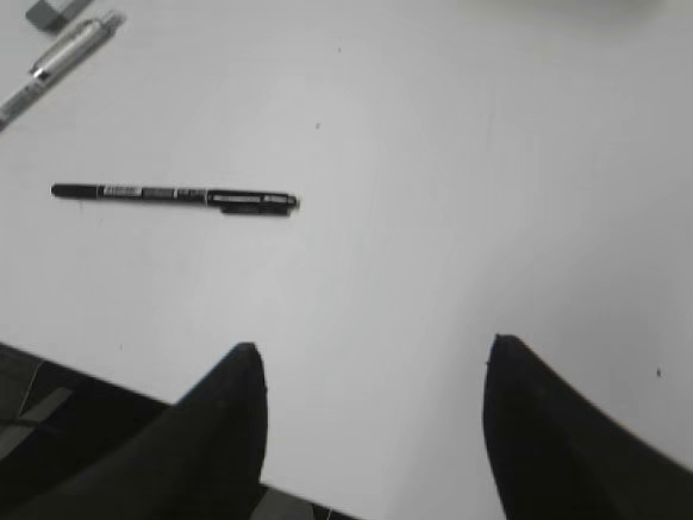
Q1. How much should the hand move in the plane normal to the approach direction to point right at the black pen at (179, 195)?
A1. left: 10.7 cm, down: 2.8 cm

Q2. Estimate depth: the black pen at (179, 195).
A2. 32.7 cm

